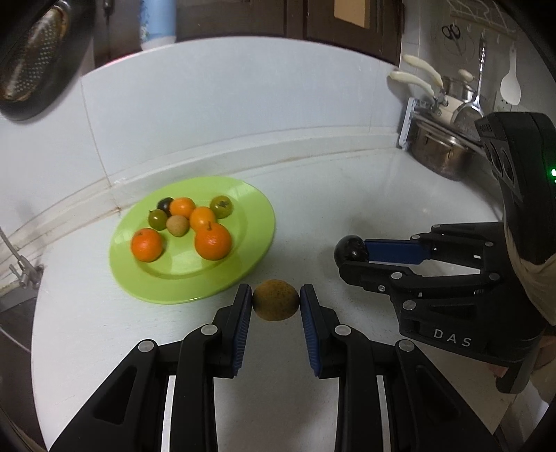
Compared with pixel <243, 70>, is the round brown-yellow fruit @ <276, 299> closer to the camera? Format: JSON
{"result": true}
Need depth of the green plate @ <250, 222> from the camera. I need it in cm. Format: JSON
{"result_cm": 26}
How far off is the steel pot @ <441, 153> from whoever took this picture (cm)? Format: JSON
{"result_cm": 38}
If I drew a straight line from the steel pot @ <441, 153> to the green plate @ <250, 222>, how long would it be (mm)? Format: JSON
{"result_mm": 501}
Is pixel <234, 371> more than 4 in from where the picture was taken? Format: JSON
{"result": false}
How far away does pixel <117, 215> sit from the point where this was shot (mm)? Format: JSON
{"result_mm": 288}
